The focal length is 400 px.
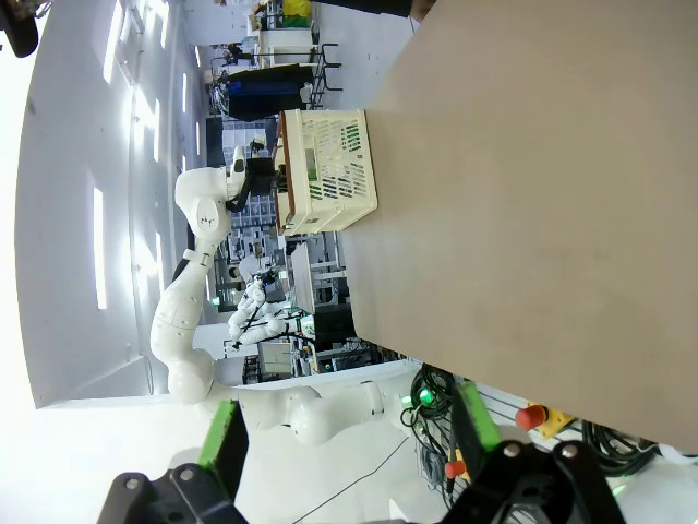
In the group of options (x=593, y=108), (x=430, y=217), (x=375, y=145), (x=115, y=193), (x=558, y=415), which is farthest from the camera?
(x=115, y=193)

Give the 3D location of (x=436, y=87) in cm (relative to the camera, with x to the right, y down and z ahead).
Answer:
(14.4, -29.1, 57.5)

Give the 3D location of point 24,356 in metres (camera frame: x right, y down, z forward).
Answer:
(-1.755, 0.471, 1.608)

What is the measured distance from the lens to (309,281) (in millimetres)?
3104

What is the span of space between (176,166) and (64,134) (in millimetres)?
2819

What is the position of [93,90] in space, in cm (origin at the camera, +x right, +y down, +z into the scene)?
(-222.6, -157.9, 271.8)

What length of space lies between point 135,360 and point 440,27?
3596mm

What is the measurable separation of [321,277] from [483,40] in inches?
134.58

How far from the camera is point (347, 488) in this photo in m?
1.743

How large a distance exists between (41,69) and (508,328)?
118.65 inches

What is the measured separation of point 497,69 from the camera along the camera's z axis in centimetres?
42.1

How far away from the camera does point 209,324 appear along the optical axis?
5.291 metres

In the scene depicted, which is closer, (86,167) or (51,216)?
(51,216)

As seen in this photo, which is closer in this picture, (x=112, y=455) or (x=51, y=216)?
(x=112, y=455)

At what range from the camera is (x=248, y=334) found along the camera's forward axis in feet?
10.232

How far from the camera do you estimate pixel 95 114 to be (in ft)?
9.178

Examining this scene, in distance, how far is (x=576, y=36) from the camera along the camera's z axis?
0.290 metres

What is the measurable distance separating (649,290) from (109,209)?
372.8cm

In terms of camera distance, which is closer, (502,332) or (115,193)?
(502,332)

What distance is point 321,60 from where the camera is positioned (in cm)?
398.6

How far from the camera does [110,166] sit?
313.5 cm

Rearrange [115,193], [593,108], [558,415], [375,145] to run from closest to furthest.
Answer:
[593,108] < [558,415] < [375,145] < [115,193]

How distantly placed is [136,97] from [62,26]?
1827 mm
